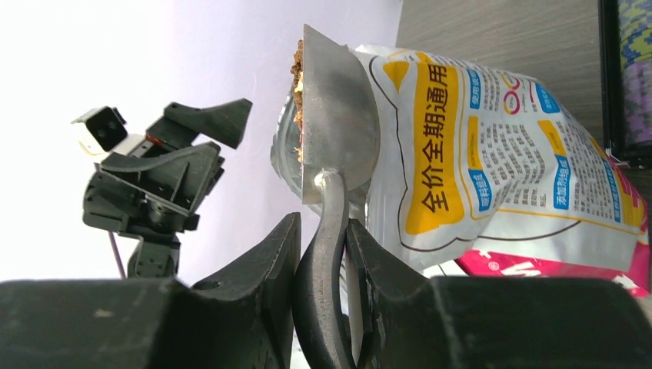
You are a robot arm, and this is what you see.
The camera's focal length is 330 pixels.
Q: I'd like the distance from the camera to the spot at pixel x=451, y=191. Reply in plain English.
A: I'd estimate 22.6 cm.
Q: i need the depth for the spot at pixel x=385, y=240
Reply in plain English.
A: Its depth is about 20.1 cm.
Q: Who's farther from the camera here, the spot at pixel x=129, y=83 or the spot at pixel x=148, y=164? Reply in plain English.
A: The spot at pixel x=129, y=83.
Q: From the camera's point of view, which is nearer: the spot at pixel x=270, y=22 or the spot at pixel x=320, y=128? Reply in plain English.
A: The closer one is the spot at pixel x=320, y=128.
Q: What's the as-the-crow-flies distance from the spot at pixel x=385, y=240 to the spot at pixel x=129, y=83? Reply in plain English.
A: Roughly 70.3 cm.
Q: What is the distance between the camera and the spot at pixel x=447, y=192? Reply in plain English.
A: I'd estimate 22.7 cm.
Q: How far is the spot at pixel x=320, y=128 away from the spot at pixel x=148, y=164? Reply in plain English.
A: Somewhere around 25.0 cm.
